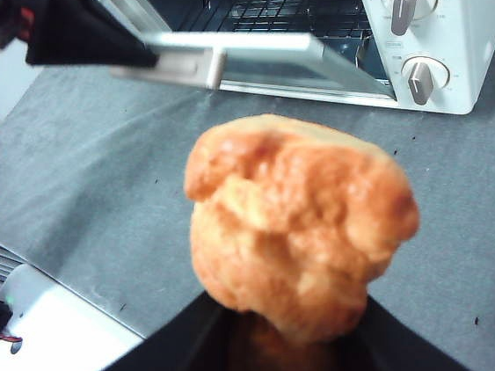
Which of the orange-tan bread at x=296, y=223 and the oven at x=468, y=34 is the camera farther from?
the oven
